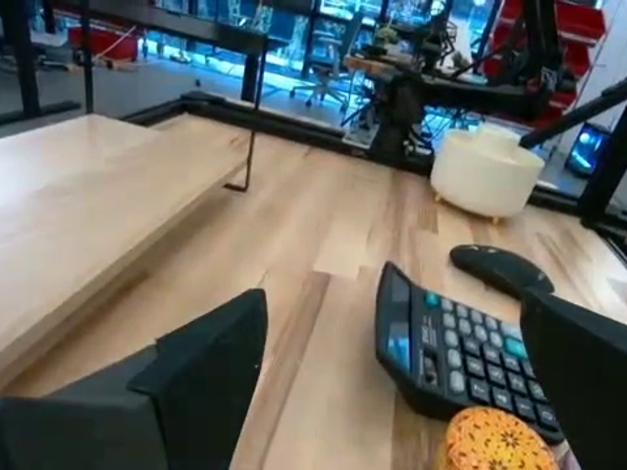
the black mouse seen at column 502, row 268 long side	5 in
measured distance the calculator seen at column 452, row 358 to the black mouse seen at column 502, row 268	8 in
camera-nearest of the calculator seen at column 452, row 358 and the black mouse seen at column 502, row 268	the calculator
